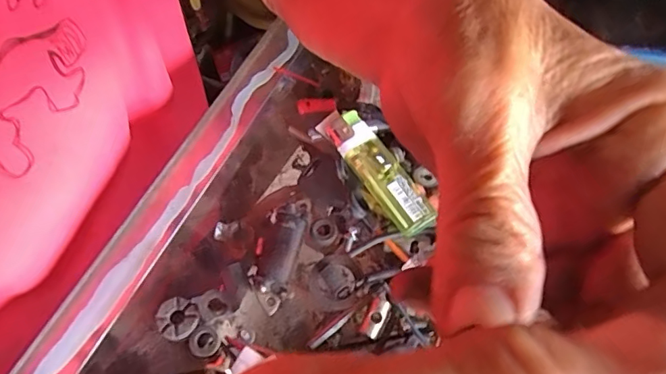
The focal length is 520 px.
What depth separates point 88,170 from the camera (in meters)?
0.316

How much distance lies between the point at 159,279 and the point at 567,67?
0.803 feet

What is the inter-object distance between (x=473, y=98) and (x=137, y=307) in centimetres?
24.0

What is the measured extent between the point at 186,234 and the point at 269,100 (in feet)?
0.354

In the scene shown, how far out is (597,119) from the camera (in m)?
0.119

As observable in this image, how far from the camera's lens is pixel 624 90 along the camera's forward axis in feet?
0.387

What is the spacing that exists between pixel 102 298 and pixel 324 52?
184 mm

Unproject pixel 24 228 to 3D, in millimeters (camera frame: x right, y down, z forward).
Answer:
(-163, 22, 272)

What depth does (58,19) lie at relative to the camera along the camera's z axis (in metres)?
0.269

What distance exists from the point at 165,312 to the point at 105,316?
0.126 ft

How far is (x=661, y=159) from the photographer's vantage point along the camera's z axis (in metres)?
0.111

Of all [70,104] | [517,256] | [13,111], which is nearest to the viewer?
[517,256]

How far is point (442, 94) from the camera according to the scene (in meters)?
0.117

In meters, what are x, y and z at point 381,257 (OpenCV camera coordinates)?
(0.028, 0.041, 0.300)

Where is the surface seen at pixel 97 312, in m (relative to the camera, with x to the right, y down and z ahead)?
(-0.130, 0.069, 0.285)

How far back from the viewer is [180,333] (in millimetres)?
269

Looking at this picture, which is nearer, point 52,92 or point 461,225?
point 461,225

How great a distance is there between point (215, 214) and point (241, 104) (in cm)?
8.4

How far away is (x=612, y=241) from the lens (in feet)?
0.425

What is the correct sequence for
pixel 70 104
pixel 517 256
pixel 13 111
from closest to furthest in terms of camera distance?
pixel 517 256, pixel 13 111, pixel 70 104

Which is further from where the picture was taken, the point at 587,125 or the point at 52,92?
the point at 52,92

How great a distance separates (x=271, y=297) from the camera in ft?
0.919
